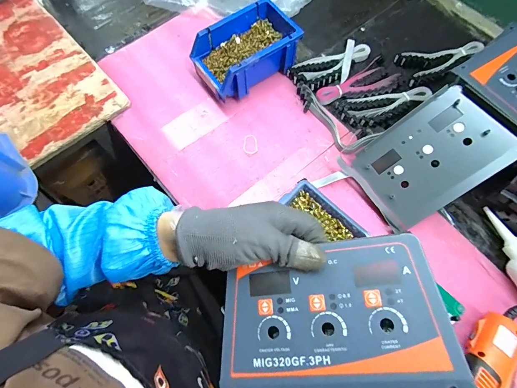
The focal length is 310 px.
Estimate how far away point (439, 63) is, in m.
0.53
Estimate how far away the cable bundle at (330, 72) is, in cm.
53.1
